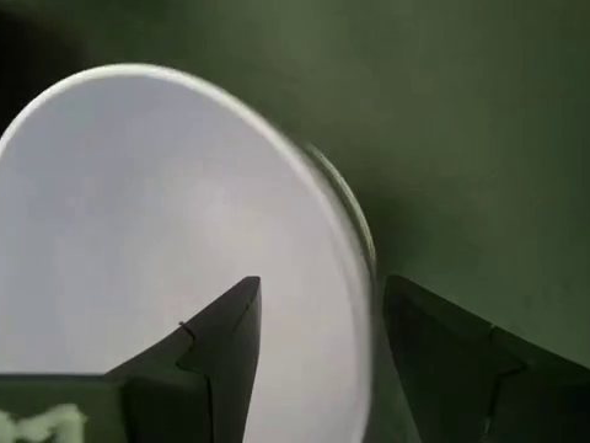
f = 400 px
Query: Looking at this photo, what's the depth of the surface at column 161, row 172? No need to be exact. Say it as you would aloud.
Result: eighteen centimetres
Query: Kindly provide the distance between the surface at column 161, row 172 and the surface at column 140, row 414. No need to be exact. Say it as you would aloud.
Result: sixteen centimetres
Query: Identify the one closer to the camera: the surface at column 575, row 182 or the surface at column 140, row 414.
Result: the surface at column 140, row 414
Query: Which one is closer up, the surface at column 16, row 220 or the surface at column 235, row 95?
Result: the surface at column 16, row 220
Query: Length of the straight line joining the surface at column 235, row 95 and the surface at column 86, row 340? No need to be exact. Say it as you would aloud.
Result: sixteen centimetres
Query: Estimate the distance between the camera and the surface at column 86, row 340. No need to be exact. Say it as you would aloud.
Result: nineteen centimetres
